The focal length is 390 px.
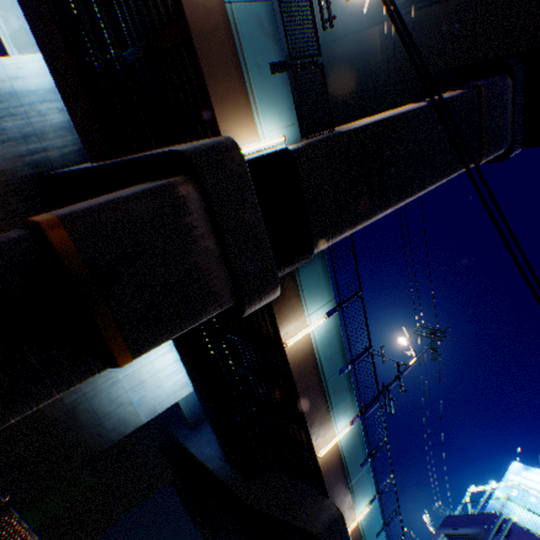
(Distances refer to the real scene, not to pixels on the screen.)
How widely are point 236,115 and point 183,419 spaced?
16973 millimetres

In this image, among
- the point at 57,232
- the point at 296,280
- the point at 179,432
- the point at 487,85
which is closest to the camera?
the point at 57,232

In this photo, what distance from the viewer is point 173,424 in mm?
22028

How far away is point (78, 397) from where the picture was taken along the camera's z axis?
1747 cm

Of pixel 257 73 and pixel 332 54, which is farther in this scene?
pixel 332 54

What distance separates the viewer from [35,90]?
15711 millimetres

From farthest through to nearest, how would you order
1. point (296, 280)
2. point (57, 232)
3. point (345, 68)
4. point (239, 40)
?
point (345, 68), point (296, 280), point (239, 40), point (57, 232)

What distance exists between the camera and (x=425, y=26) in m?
19.8

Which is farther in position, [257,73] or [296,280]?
[296,280]

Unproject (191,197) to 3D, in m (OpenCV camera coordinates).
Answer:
(-1.65, -1.52, 9.18)

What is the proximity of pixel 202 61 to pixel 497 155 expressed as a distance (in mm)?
16178

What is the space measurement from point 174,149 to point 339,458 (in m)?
12.6

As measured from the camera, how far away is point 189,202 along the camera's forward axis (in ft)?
30.0

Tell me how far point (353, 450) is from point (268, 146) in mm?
12162

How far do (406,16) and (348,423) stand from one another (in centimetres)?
2114

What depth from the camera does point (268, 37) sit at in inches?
423

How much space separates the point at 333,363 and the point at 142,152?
9.19m

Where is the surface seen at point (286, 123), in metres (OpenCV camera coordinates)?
(0.55, -3.94, 11.40)

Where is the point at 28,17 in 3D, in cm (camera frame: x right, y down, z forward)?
(-638, -668, 1237)

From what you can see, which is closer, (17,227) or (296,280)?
(296,280)

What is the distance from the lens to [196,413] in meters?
21.1

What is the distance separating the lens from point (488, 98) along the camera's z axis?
1684 centimetres

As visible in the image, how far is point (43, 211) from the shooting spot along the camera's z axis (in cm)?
1616
